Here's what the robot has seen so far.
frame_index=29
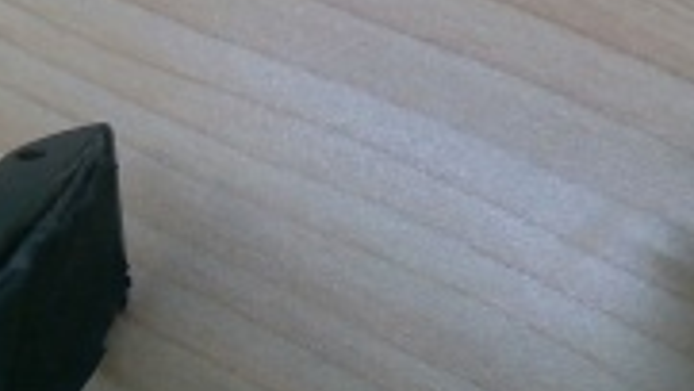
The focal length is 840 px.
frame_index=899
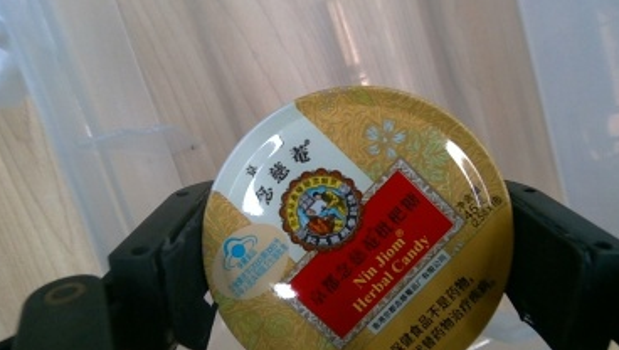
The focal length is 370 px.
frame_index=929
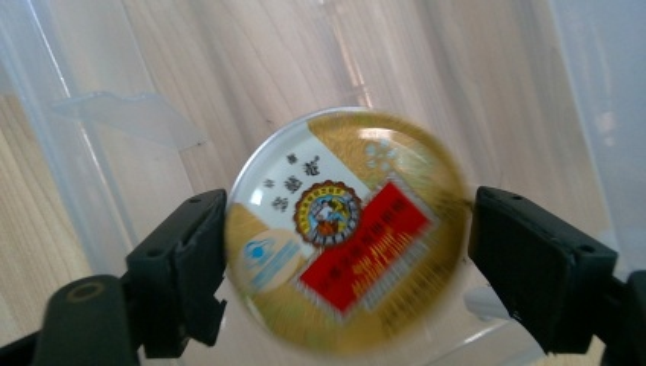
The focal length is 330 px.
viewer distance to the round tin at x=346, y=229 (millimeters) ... 81
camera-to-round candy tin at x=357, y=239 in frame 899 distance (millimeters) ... 77
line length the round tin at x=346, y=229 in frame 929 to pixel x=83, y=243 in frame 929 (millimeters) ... 147
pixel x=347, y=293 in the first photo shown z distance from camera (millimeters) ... 105
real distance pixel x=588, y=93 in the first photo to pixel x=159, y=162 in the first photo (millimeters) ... 60
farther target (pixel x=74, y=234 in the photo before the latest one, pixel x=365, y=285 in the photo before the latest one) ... pixel x=74, y=234 in the photo before the latest one
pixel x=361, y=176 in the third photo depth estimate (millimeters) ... 81
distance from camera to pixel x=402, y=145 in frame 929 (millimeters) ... 81
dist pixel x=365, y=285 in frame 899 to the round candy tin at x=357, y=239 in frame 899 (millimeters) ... 10
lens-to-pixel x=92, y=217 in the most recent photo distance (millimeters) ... 161
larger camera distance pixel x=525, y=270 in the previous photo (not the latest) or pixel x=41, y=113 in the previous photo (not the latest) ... pixel x=41, y=113 in the previous photo (not the latest)
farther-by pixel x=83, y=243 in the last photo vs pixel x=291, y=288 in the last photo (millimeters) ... 80
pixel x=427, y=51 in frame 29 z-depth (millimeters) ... 118
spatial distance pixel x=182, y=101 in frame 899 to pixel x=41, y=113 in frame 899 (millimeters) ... 63
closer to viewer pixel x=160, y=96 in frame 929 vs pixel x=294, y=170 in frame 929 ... pixel x=294, y=170 in frame 929
